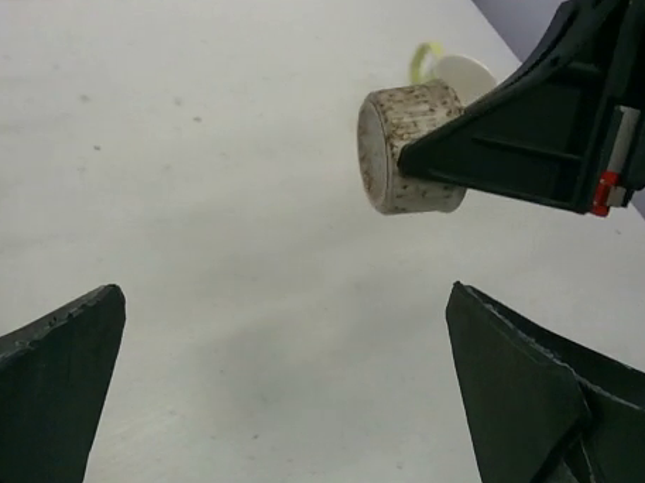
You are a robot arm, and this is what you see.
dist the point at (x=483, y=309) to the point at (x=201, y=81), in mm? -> 524 millimeters
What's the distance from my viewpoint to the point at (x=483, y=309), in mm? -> 126 millimeters
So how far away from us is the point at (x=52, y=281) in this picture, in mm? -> 427 millimeters
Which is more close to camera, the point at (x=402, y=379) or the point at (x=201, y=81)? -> the point at (x=402, y=379)
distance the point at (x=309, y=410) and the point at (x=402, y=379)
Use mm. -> 95 millimeters
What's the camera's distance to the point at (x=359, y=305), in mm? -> 516 millimeters
